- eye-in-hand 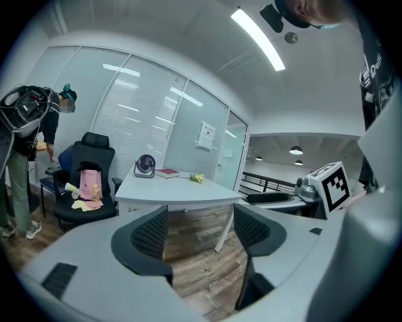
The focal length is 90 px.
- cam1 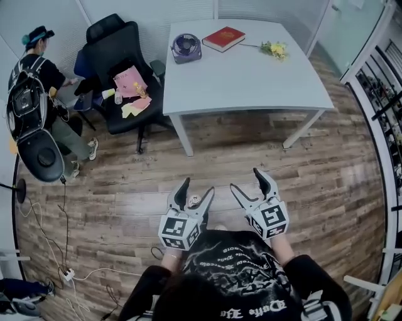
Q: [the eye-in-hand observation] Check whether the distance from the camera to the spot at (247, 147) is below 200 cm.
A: no
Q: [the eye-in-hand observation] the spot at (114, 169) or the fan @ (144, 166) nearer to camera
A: the fan @ (144, 166)
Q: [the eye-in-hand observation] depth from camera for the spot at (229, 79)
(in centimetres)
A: 203 cm
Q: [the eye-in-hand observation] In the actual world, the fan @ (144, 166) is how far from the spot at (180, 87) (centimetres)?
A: 150 cm
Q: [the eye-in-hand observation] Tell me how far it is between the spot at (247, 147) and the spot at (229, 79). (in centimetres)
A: 203 cm
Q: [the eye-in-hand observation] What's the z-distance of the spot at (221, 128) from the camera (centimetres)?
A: 203 cm
